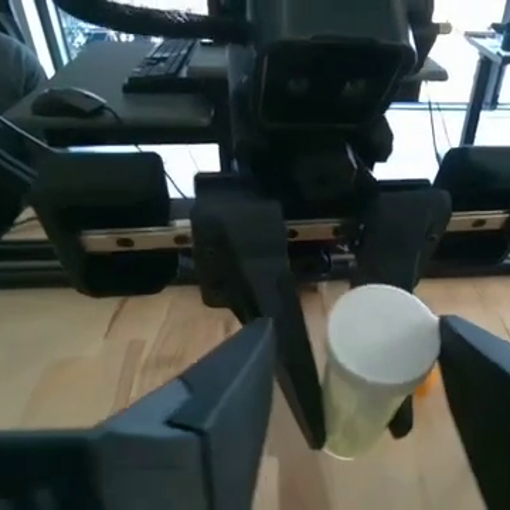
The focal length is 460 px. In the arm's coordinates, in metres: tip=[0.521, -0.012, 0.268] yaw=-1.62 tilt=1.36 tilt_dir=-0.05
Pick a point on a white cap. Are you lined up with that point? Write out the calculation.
White cap: pixel (381, 337)
Spot straight below the gripper: (363, 334)
Offset right in the picture ≈ 0.004 m
Offset up in the picture ≈ -0.005 m
Picture right, in the arm's axes = (cos(yaw), sin(yaw)) = (cos(-1.62), sin(-1.62)) = (-0.049, -0.999)
Picture up, in the arm's axes = (-sin(yaw), cos(yaw)) = (0.999, -0.049)
Move = offset right × picture right + offset up × picture up = 0.004 × (-0.049, -0.999) + (-0.005) × (0.999, -0.049) = (-0.005, -0.004) m
New position = tip + move = (0.521, -0.012) + (-0.005, -0.004) = (0.516, -0.016) m
Distance to move = √((-0.005)² + (-0.004)²) = 0.006 m
Lined up (within 0.02 m)? 0.006 < 0.02, so yes
